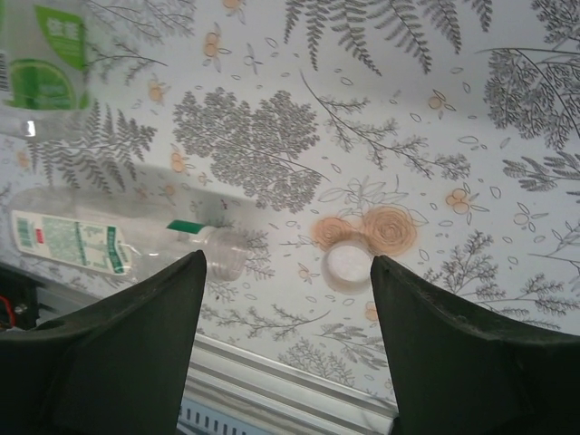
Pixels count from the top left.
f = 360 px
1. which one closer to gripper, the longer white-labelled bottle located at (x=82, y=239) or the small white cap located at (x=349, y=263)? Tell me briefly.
It's the small white cap.
